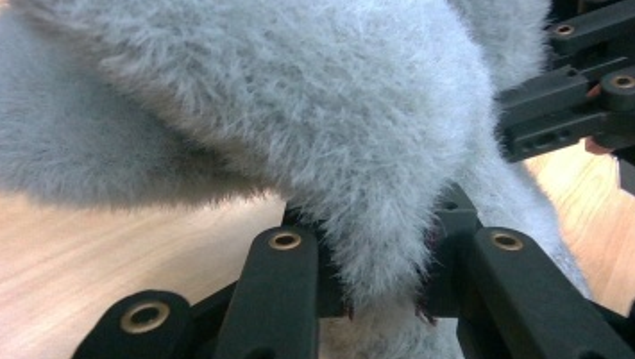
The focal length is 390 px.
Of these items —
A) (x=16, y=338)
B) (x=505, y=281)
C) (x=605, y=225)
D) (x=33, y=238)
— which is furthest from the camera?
(x=605, y=225)

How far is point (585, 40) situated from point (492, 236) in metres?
0.097

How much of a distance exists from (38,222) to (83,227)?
2.2 centimetres

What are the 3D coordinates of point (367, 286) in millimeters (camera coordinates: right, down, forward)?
(11, 24, 86)

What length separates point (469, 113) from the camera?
100 mm

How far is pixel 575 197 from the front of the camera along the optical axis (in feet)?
1.122

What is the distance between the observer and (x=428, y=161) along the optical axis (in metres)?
0.099

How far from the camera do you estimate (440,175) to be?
0.095m

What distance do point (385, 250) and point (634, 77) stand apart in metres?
0.088

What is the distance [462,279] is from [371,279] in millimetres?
20

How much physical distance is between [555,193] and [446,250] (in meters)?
0.319

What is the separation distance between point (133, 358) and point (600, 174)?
441 millimetres

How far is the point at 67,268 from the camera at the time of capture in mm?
211

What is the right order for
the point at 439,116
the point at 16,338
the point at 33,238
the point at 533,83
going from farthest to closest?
1. the point at 33,238
2. the point at 16,338
3. the point at 533,83
4. the point at 439,116

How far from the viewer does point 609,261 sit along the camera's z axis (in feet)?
1.013

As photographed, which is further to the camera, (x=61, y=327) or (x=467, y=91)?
(x=61, y=327)

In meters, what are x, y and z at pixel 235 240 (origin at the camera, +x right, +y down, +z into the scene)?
(-0.050, 0.037, 0.243)

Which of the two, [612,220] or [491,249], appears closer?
[491,249]

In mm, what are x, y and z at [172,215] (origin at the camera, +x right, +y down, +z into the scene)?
(-88, 22, 241)

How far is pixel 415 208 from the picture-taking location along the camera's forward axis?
0.297ft

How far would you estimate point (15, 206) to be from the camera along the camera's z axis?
222 millimetres

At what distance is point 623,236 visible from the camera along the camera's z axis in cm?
33.0

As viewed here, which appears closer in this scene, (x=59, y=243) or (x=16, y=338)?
(x=16, y=338)
